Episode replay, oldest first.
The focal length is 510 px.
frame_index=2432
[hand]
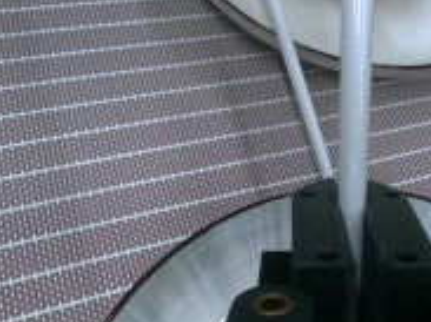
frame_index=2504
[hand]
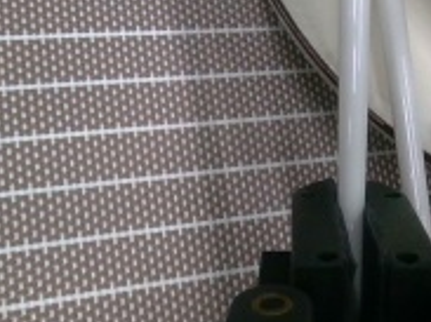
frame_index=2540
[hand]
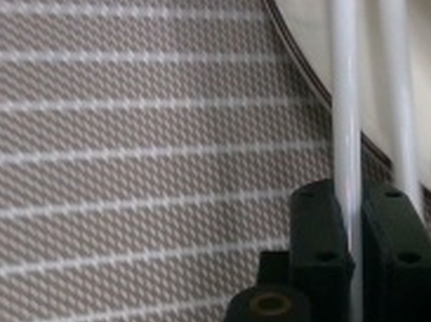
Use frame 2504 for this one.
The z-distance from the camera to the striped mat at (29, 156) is 127 millimeters.
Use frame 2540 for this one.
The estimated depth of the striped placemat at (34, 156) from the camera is 127 millimeters.
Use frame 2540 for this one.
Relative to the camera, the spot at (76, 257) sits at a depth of 122 millimeters.
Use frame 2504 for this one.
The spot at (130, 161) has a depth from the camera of 129 millimeters.
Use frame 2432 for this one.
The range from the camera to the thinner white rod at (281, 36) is 195 millimeters.
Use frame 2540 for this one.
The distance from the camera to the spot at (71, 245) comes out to 122 millimeters.
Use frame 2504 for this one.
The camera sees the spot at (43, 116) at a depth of 130 millimeters.
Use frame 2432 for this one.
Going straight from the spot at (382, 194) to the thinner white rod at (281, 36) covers 115 millimeters.
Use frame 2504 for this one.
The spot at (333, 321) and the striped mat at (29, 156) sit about 84 millimeters from each other.
